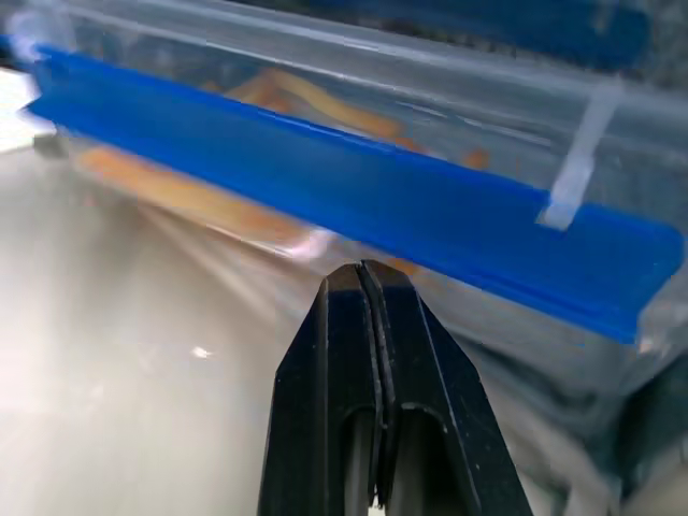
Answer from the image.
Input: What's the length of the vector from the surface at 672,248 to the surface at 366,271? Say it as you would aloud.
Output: six centimetres
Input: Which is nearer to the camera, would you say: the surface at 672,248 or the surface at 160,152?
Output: the surface at 672,248
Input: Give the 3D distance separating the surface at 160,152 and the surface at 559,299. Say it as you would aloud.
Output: eleven centimetres
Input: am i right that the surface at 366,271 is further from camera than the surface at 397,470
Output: yes
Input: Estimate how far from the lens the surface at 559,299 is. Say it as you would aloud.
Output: eight centimetres
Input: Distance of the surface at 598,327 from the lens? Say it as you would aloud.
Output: eight centimetres
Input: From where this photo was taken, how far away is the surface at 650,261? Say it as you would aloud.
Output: eight centimetres
